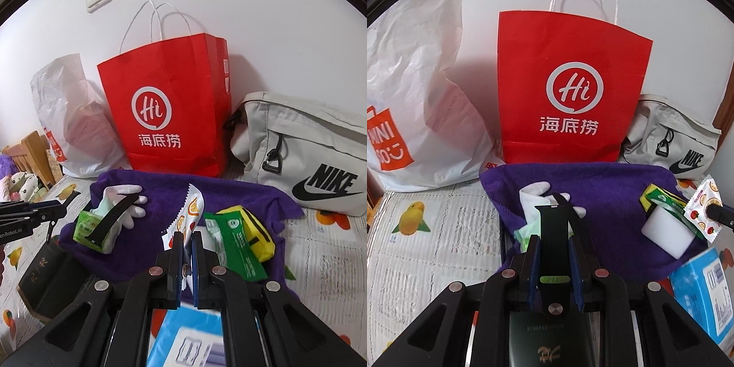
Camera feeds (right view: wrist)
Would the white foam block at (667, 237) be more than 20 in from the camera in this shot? No
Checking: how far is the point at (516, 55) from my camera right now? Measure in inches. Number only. 7.3
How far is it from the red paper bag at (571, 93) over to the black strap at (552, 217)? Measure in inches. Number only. 7.5
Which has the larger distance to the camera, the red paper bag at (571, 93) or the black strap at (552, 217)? red paper bag
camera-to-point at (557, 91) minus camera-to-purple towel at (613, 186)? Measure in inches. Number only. -3.1
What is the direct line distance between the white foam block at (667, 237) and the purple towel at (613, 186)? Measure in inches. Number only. 5.4
